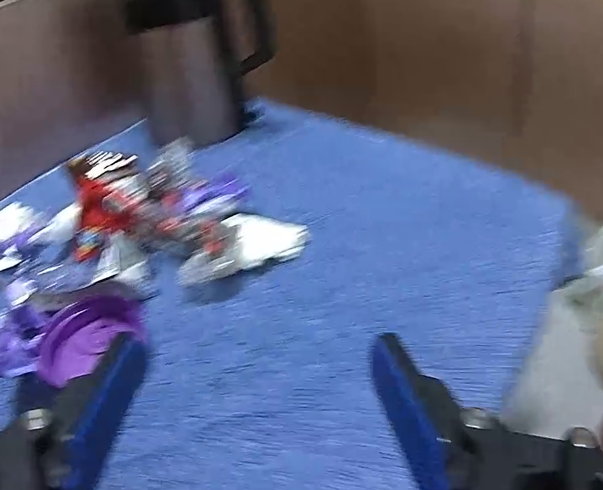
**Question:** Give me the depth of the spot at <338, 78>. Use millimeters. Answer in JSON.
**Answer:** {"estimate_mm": 989}

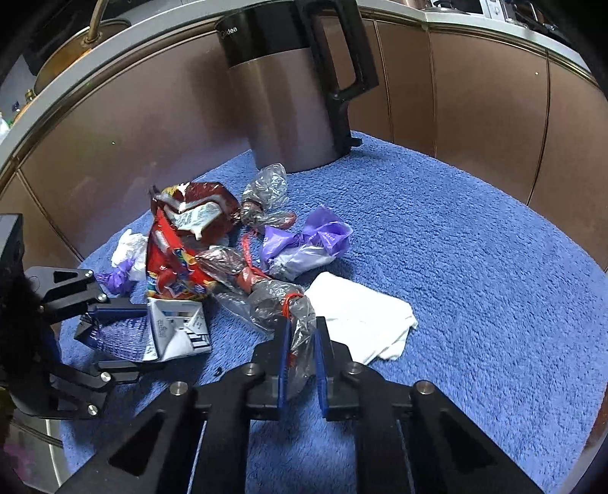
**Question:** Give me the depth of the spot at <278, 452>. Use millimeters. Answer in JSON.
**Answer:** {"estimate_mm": 95}

